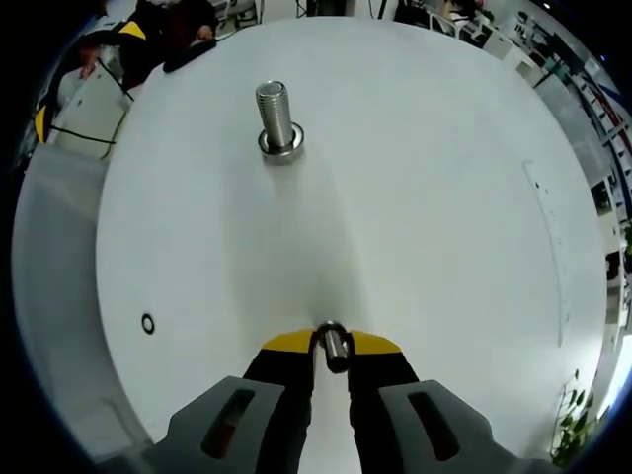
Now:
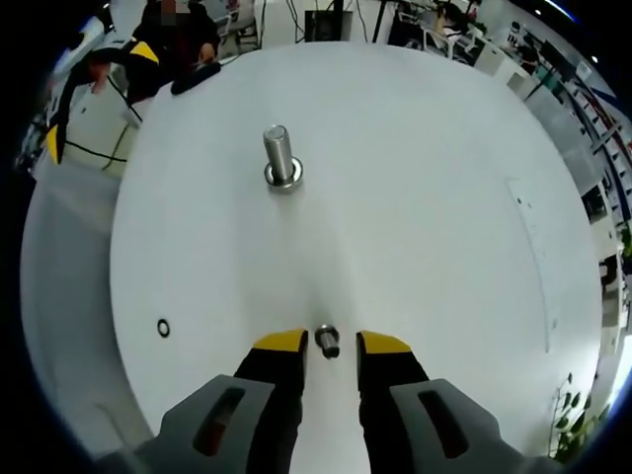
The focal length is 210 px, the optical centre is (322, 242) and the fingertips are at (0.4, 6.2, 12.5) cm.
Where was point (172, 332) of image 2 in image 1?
[157, 328]
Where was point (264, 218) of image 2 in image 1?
[259, 195]
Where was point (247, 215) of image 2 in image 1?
[238, 191]
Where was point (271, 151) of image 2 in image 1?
[265, 112]
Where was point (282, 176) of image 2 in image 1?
[280, 142]
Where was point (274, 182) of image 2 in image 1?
[269, 150]
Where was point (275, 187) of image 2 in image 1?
[271, 156]
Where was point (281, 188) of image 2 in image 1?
[279, 156]
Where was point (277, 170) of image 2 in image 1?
[274, 135]
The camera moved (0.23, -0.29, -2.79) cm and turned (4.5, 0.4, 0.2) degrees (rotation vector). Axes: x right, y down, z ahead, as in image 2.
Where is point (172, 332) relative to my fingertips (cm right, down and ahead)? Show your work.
In image 1: (157, 328)
Lens distortion: too large to triangulate
Depth by eye ≈ 14.9 cm
Right of the camera ≈ -14.4 cm
Down from the camera ≈ 8.6 cm
Offset = (right, down, depth) - fingertips = (-14.4, 8.6, 14.9) - (0.4, 6.2, 12.5) = (-14.8, 2.4, 2.4) cm
If I closed now, would that point be between the fingertips? no
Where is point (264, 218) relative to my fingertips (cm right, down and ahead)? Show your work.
In image 1: (259, 195)
Lens distortion: small
Without the rotation = (259, 195) rotated by (-4.5, -0.4, -0.2) degrees = (258, 212)
Disparity in x = 258 - 264 = -6 px, too small to triangulate
Depth by eye ≈ 18.4 cm
Right of the camera ≈ -5.3 cm
Down from the camera ≈ -2.2 cm
Offset = (right, down, depth) - fingertips = (-5.3, -2.2, 18.4) - (0.4, 6.2, 12.5) = (-5.7, -8.4, 5.9) cm
If I closed now, would that point be between the fingertips? no
